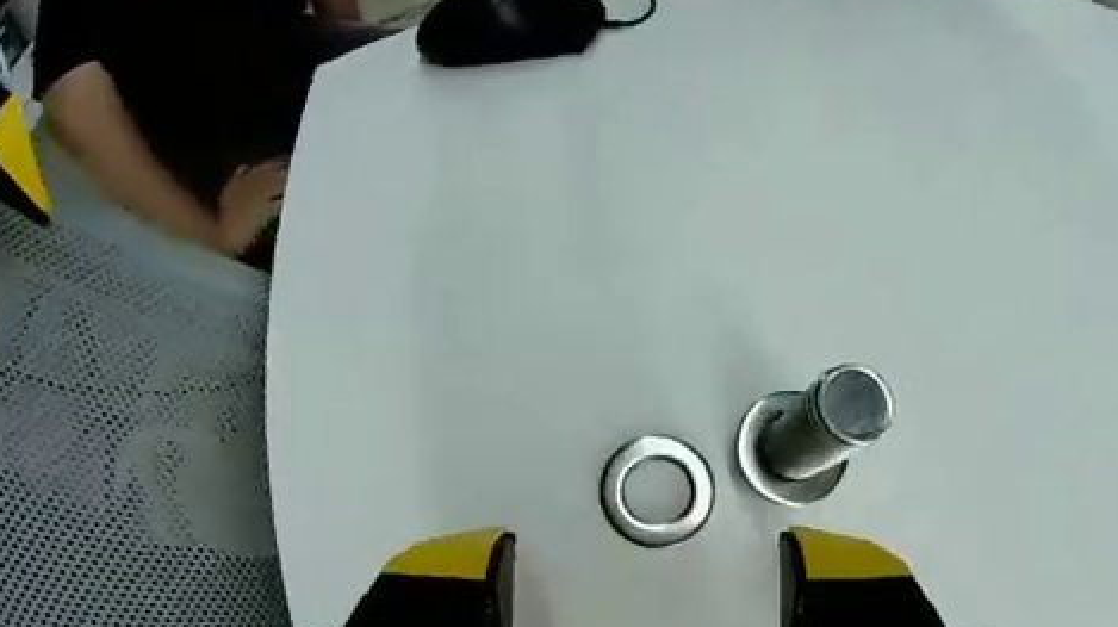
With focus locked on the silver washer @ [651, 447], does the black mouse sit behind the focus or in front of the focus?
behind the focus
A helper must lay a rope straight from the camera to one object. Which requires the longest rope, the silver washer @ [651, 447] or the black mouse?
the black mouse
